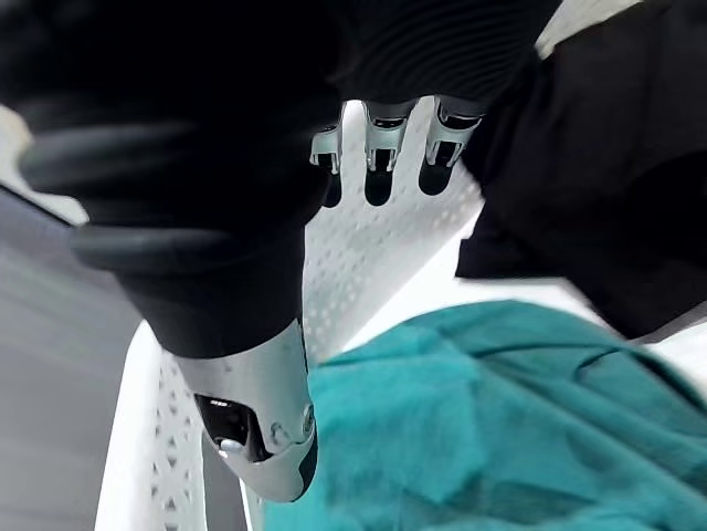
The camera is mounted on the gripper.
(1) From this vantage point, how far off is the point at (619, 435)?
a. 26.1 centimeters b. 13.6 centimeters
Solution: b
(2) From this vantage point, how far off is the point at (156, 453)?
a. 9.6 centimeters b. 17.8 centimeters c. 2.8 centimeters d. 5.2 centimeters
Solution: b
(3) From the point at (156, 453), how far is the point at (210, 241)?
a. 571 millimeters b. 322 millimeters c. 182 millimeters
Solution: c
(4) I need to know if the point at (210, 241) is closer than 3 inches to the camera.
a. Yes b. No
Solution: a
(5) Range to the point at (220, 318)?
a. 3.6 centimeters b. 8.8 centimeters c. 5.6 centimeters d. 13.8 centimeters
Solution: c
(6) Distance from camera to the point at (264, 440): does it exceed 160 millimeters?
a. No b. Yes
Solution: a
